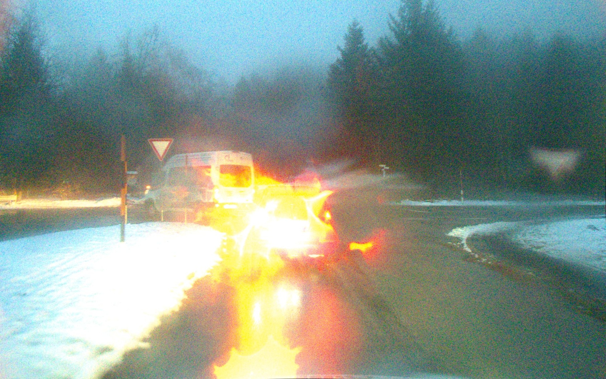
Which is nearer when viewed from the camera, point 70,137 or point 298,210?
point 298,210

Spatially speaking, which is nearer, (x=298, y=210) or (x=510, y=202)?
(x=298, y=210)

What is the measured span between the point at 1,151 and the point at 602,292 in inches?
1431

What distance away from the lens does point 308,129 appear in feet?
184

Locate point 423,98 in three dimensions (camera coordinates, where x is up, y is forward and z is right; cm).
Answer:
(856, 5220, 1179)

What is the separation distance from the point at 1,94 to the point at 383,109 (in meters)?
33.5

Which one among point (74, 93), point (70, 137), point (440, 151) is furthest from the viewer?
point (440, 151)

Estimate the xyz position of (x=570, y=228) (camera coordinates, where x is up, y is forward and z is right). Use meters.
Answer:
(-1.34, 17.06, 8.80)

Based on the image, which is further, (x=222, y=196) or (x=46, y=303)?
(x=222, y=196)

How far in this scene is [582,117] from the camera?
30.8 ft

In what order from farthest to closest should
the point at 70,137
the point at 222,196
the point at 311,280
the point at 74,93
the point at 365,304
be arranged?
the point at 74,93, the point at 70,137, the point at 222,196, the point at 311,280, the point at 365,304

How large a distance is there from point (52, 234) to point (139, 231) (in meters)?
2.14

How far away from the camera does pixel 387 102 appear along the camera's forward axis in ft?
170

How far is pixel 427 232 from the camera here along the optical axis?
16702 millimetres

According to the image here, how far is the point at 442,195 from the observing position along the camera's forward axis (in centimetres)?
4240

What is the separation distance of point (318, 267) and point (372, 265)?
4.47 ft

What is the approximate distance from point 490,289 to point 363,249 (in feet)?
16.3

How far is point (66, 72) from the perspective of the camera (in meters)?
40.4

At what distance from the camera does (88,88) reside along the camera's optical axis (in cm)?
3972

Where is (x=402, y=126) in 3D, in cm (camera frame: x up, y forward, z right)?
(578, 5138, 956)

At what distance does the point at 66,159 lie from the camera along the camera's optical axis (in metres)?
37.7

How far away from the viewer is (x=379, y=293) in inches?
294

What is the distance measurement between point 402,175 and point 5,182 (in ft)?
114
